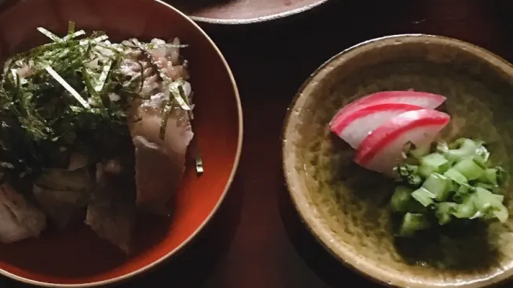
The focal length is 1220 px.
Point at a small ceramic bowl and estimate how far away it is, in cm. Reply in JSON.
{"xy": [78, 242], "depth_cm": 48.5}
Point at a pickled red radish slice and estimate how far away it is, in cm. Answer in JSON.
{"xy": [384, 101], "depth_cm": 47.2}
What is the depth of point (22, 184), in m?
0.491
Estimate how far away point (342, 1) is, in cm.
51.1
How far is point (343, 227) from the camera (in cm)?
46.3
